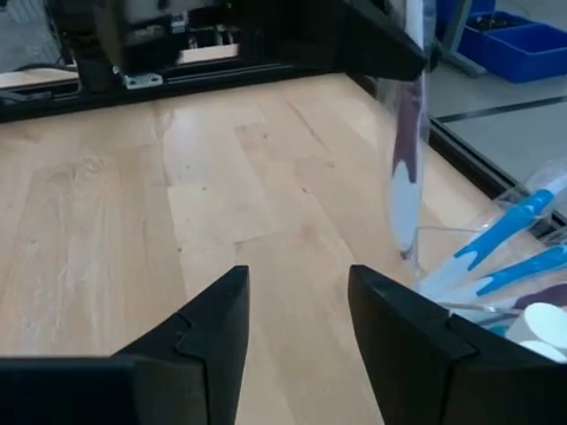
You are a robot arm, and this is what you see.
Fingertips to the toothbrush at column 528, row 208: how far? Tell me briefly.
Answer: About 16.9 cm straight-line.
